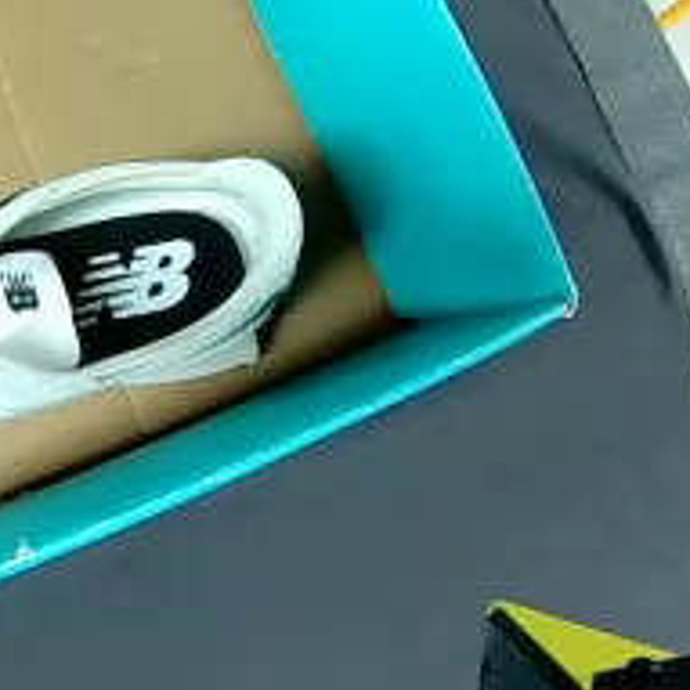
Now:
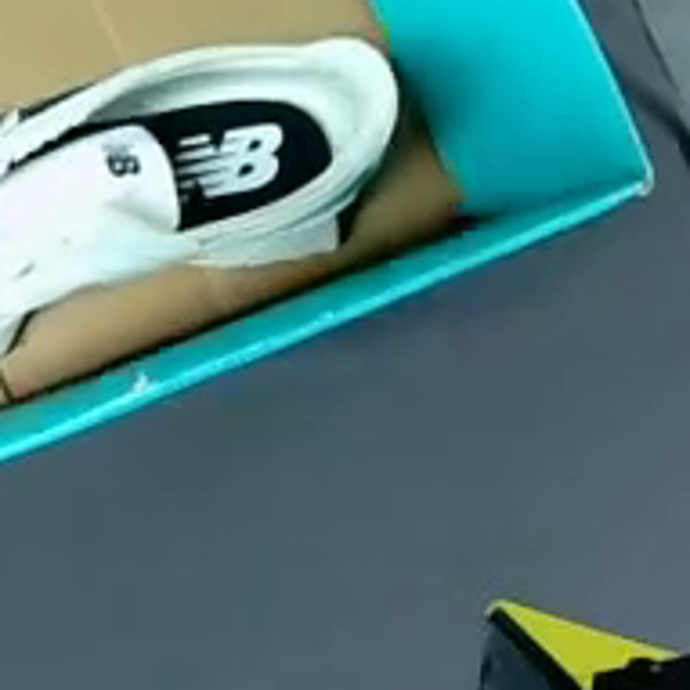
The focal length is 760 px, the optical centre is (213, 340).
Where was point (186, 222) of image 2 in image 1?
[88, 357]
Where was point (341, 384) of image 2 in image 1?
[269, 494]
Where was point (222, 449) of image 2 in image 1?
[148, 562]
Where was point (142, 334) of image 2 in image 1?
[65, 454]
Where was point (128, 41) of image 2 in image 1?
[40, 147]
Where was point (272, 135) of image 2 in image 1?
[183, 251]
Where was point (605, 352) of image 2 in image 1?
[548, 444]
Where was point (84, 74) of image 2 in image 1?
out of view
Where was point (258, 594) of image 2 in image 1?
out of view
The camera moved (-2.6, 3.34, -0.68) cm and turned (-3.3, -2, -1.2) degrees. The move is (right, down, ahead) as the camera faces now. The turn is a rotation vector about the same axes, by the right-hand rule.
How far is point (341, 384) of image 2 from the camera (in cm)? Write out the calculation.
In image 1: (269, 494)
Lens distortion: small
Corrected for the turn = (269, 494) rotated by (3.3, 2, 1.2) degrees = (292, 451)
Disparity in y = 451 - 384 = 67 px
Pixels from centre = 451 - 340 = 111 px
Depth = (focal length * move down - pixels from centre * move ahead) / disparity = (760 * 3.34 - 111 * (-0.68)) / 67 = (2538.4 - (-75.48)) / 67 = 2613.88 / 67 = 39.0 cm
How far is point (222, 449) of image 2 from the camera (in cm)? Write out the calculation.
In image 1: (148, 562)
Lens distortion: too large to triangulate
Estimated depth ~ 37.5 cm
